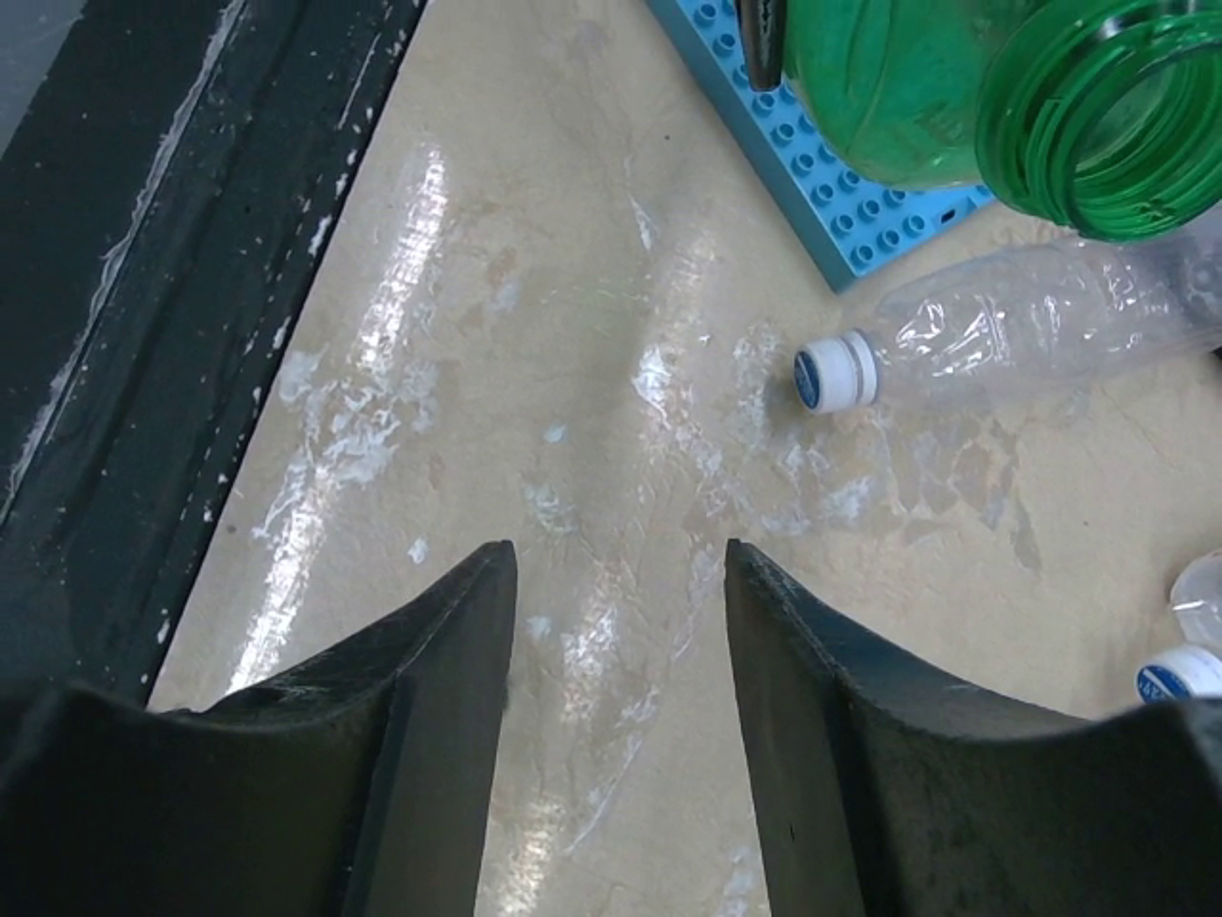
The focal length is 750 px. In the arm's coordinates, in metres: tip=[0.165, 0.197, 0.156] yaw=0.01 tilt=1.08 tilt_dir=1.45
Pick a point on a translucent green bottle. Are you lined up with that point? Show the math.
Translucent green bottle: at (1079, 106)
Where the gripper would land if lowered vertically: (537, 585)
Error right in the picture ~ 0.038 m
Error up in the picture ~ 0.049 m
Picture right, in the arm's axes = (cos(yaw), sin(yaw)) = (cos(0.01), sin(0.01)) = (1.000, 0.010)
Picture up, in the arm's axes = (-sin(yaw), cos(yaw)) = (-0.010, 1.000)
Move = error right * picture right + error up * picture up = 0.038 * (1.000, 0.010) + 0.049 * (-0.010, 1.000) = (0.038, 0.049) m
New position = tip + move = (0.165, 0.197) + (0.038, 0.049) = (0.203, 0.246) m
Distance to move = sqrt(0.038**2 + 0.049**2) = 0.062 m
Lined up (within 0.02 m)? 0.062 >= 0.02, so no
